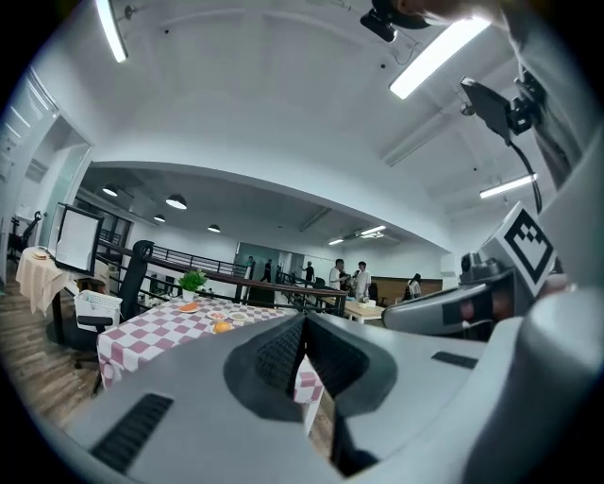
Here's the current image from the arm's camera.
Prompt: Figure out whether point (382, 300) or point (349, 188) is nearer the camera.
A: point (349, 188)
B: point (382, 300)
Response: A

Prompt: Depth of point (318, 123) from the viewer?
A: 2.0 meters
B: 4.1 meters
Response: A

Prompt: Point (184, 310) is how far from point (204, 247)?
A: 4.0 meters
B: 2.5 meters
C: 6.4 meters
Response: C

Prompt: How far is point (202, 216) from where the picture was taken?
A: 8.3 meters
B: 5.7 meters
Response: B

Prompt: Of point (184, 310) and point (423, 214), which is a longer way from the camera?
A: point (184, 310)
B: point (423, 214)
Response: B

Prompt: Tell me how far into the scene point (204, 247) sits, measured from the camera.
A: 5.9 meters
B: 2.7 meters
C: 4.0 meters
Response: A

